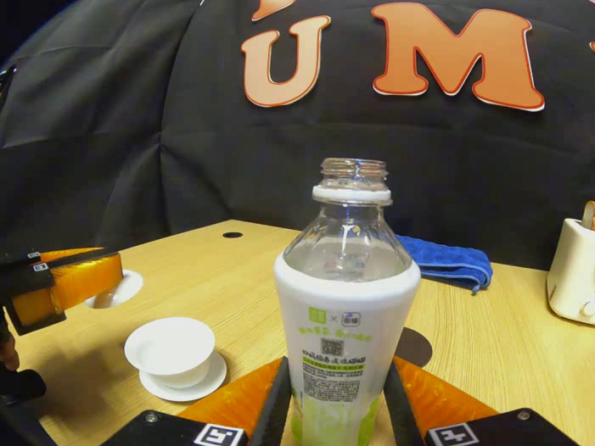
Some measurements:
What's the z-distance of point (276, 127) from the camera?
62.3 cm

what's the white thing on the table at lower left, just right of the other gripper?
It's a white bowl sitting on a small white saucer.

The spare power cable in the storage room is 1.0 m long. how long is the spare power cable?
The spare power cable is 1.0 m long.

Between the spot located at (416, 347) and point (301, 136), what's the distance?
53.1 cm

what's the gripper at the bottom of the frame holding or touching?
It has a clear, open-topped bottle with a white and green label between its orange fingers.

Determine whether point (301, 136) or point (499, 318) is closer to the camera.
point (499, 318)

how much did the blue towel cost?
Can't tell the towel's price from a photo.

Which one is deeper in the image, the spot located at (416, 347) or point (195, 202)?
point (195, 202)

